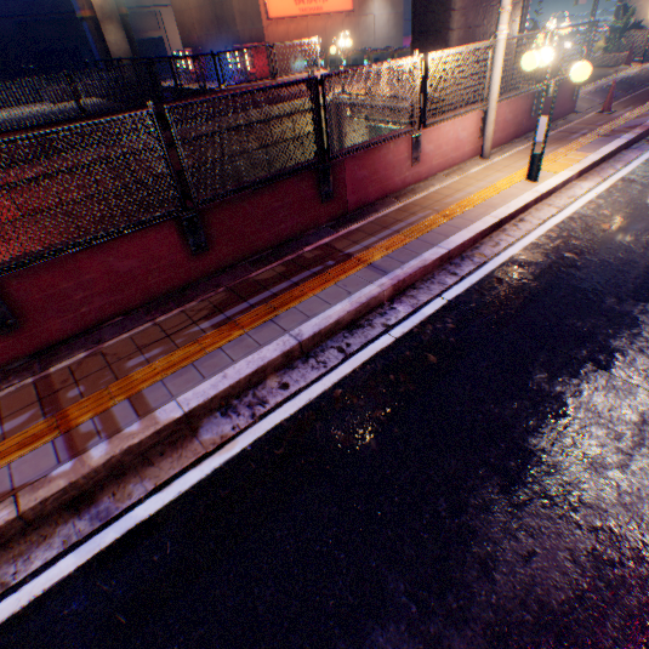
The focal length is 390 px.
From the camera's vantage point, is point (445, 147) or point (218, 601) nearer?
point (218, 601)

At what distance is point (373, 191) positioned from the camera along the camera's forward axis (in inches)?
278

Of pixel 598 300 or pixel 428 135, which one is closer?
pixel 598 300

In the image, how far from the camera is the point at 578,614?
2.42m

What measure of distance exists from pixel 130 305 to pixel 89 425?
1.85 metres

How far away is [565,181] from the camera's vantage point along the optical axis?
735cm

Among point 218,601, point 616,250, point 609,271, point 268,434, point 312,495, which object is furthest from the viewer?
point 616,250

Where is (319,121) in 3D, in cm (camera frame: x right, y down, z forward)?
(-7, -295, 552)

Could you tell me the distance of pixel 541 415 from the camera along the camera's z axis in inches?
139

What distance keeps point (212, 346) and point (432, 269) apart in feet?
10.5

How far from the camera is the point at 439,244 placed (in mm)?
5782

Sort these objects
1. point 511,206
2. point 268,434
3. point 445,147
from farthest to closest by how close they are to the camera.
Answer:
point 445,147 > point 511,206 > point 268,434

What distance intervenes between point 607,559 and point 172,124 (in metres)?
5.54

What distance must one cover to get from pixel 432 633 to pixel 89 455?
3006 mm

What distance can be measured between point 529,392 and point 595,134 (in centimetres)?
910

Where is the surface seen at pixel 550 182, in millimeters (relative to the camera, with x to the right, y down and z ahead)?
(4313, -2727, 7217)

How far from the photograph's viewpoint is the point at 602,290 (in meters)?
4.84

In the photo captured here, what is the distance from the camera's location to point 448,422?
11.8 feet

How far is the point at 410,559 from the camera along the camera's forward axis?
2.76 m

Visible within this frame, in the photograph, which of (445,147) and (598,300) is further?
(445,147)

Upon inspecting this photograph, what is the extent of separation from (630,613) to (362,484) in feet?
5.94

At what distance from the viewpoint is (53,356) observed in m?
4.60

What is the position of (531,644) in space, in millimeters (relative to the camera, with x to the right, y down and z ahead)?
(1222, 1876, 2339)
